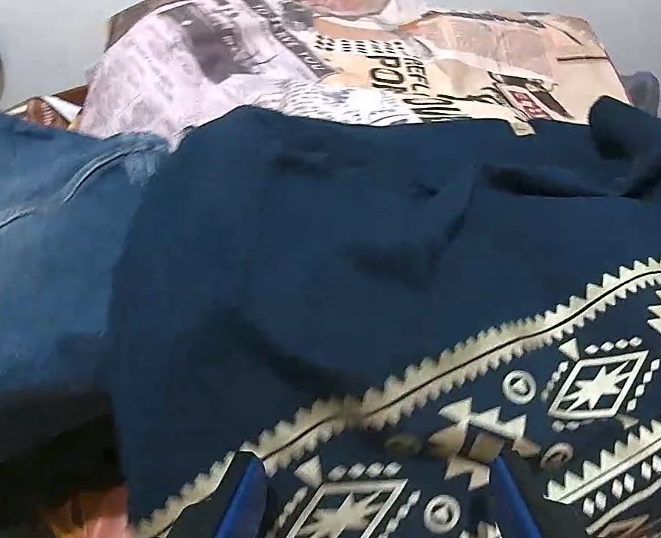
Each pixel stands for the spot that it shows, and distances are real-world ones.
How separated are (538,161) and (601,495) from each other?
0.529 ft

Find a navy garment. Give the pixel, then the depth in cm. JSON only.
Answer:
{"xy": [452, 254], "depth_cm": 16.8}

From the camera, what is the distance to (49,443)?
0.163 m

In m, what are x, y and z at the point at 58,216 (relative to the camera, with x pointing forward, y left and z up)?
(0.186, 0.127, 0.029)

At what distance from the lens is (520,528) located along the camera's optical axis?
7.5cm

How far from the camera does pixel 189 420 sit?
12.9cm

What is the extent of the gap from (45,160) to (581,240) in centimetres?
30.5

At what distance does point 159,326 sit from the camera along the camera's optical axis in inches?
5.47

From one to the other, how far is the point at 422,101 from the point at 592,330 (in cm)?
26.5

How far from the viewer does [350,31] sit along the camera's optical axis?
0.556 metres

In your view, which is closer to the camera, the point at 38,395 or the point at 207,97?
the point at 38,395

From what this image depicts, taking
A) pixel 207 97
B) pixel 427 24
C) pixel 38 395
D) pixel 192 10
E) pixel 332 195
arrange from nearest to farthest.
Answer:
pixel 38 395, pixel 332 195, pixel 207 97, pixel 192 10, pixel 427 24

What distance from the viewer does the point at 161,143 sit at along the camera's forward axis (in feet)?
0.784

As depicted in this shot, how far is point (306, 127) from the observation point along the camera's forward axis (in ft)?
0.688

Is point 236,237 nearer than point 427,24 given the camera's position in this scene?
Yes

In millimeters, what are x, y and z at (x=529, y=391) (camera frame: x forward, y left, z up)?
(136, -65, -39)

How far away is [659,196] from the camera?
18.2cm

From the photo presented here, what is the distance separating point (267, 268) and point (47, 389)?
0.287ft
